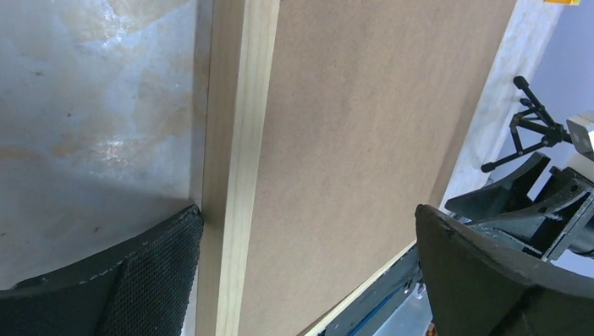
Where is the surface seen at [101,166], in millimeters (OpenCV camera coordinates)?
(-60, -1, 113)

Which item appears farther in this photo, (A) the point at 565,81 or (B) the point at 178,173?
(A) the point at 565,81

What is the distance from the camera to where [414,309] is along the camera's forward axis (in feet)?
2.168

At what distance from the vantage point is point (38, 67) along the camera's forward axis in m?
0.091

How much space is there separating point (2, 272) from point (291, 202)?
11.8 cm

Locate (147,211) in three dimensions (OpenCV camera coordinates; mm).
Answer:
(-53, 15, 133)

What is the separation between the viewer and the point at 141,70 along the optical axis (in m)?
0.110

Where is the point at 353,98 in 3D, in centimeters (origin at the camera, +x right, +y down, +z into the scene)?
(3.1, -3.8, 19.7)

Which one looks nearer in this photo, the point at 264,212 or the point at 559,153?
the point at 264,212

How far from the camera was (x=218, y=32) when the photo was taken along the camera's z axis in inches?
4.77

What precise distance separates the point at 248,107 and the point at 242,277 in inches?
3.23

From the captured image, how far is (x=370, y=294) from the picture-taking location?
1.321 ft

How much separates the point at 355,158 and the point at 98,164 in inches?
5.90

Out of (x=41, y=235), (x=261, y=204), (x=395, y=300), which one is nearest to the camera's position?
(x=41, y=235)

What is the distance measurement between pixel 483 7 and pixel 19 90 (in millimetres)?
341

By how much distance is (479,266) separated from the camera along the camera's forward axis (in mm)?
92

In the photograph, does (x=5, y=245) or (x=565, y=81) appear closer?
(x=5, y=245)

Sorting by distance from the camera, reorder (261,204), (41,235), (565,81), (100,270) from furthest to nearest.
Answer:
1. (565,81)
2. (261,204)
3. (41,235)
4. (100,270)

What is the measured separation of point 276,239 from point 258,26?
0.362 feet

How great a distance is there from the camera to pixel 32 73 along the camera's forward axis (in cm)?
9.0

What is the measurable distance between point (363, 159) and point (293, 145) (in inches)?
3.06

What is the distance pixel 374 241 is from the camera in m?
0.316

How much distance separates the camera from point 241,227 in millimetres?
154
